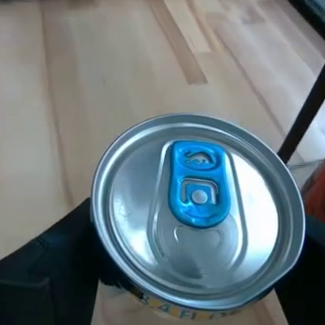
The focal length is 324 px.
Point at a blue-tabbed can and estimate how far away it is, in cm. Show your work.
Position in the image: (198, 211)
Edge pixels: (146, 121), (250, 303)
Span in pixels = √((250 - 146)² + (303 - 121)²) = 210 px
Physical span ≈ 5.0 cm
Distance = focal length · physical span / span in pixels = 324 · 5.0 / 210 = 7.7 cm
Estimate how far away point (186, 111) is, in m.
0.327
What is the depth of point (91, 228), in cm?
8.1
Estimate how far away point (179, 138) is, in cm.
8.7
